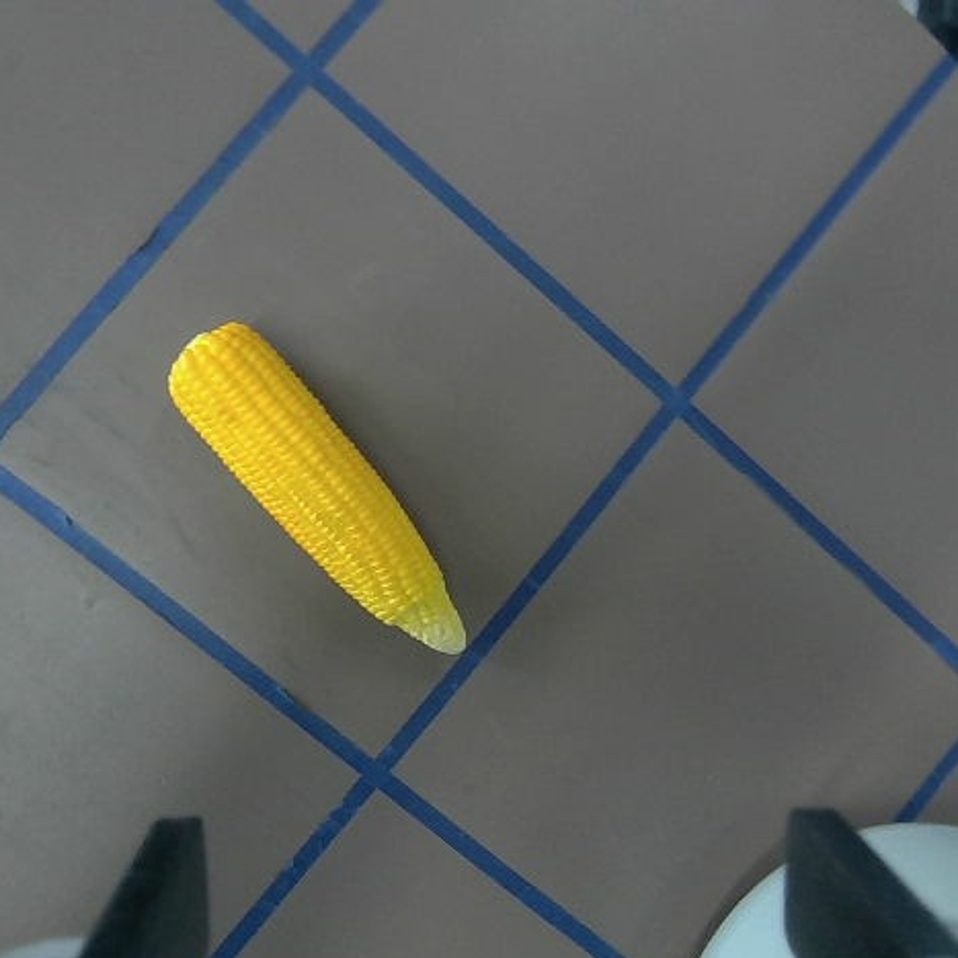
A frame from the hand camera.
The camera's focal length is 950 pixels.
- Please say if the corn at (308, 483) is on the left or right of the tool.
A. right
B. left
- B.
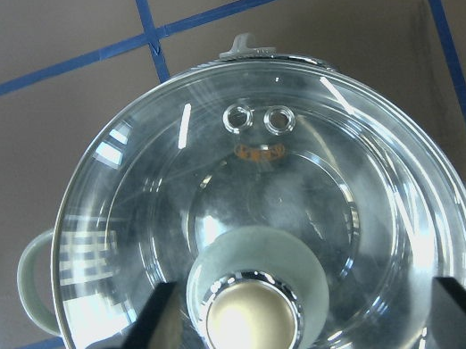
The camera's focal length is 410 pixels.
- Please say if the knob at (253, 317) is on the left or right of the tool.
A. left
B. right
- A.
